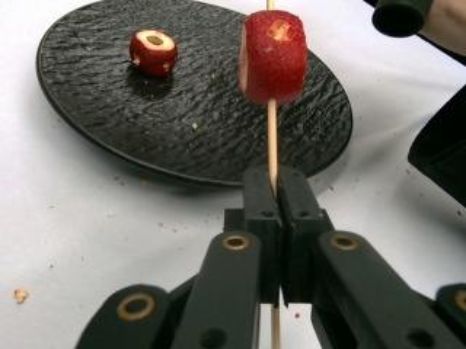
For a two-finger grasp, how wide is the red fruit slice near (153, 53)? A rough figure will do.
To grasp the red fruit slice near (153, 53), the gripper must open about 3 centimeters.
